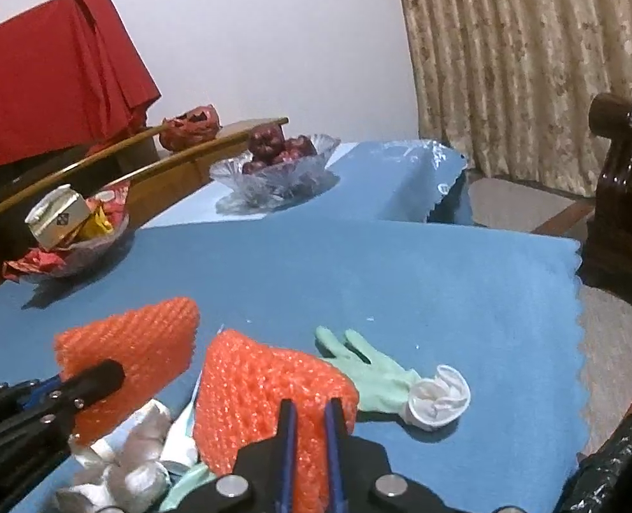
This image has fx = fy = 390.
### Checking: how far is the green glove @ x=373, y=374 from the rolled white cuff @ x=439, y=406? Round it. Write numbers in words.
Five centimetres

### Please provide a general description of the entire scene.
The photo shows an indoor room with a blue-covered table in the foreground, on which a light green glove and other pale items lie. Clear bowls hold packaged items and dark red round objects, and a patterned curtain hangs in the background. A red cloth is draped over something at the upper left.

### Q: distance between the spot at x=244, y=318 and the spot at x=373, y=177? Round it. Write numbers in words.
Forty-eight centimetres

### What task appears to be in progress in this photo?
Handling orange textured netting

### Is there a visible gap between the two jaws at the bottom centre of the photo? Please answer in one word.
Yes

